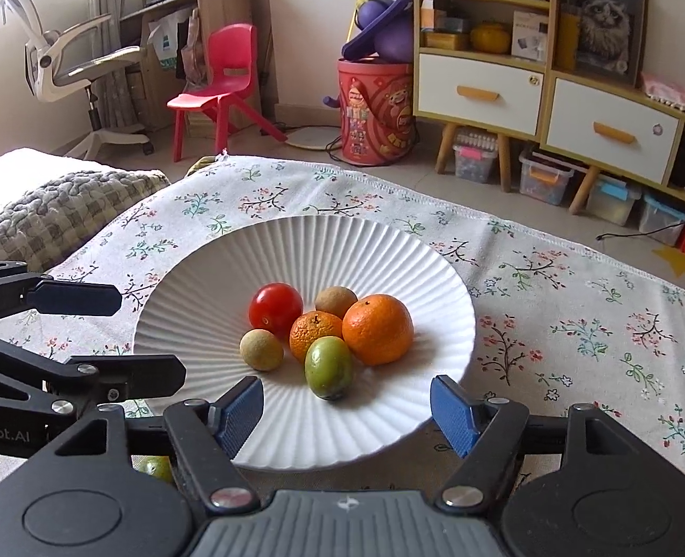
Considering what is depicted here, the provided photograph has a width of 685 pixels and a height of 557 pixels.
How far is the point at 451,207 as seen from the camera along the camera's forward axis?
390 mm

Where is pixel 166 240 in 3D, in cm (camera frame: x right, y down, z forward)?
(-17.5, -3.9, 36.2)

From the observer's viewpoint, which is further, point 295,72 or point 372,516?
point 295,72

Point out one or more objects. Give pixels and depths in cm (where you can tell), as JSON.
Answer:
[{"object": "white ribbed plate", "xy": [402, 250], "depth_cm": 27.9}, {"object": "red chair", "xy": [224, 76], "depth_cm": 134.8}, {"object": "red tomato", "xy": [275, 306], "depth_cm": 24.0}, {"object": "green fruit", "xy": [156, 468]}, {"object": "knitted cushion", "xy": [50, 208], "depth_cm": 37.0}]

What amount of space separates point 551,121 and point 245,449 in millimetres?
1051

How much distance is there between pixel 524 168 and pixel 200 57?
4.231ft

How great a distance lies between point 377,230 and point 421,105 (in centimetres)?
91.7

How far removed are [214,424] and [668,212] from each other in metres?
1.235

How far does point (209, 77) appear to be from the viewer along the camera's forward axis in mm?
1378

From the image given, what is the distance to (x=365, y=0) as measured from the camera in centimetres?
101.5

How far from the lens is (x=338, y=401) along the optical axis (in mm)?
205

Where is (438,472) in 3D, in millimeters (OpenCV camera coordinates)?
(50, 102, 184)

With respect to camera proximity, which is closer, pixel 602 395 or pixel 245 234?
pixel 602 395

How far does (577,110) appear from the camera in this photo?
80.9cm

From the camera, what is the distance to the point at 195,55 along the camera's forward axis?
1.325 metres

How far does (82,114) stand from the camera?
1512 millimetres

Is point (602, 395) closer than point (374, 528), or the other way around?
point (374, 528)

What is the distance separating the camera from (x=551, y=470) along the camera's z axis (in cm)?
17.7
